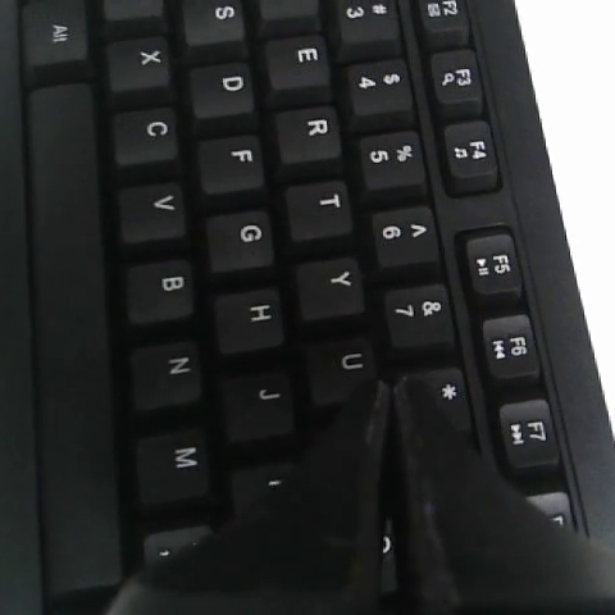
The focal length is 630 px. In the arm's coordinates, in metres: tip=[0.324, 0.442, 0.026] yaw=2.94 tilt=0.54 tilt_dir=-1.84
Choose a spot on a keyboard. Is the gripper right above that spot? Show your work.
Keyboard: pixel (285, 192)
Spot straight below the gripper: (384, 451)
Gap right in the image ≈ -0.023 m
Gap up in the image ≈ 0.060 m
Image right, in the arm's axes = (cos(yaw), sin(yaw)) = (cos(2.94), sin(2.94)) = (-0.980, 0.200)
Image up, in the arm's axes = (-sin(yaw), cos(yaw)) = (-0.200, -0.980)
Move = gap right · image right + gap up · image up = -0.023 · (-0.980, 0.200) + 0.060 · (-0.200, -0.980) = (0.011, -0.063) m
Target = tip + move = (0.324, 0.442) + (0.011, -0.063) = (0.335, 0.379) m
Distance to move = √(0.011² + (-0.063)²) = 0.064 m
Lined up (within 0.02 m)? 0.064 ≥ 0.02, so no
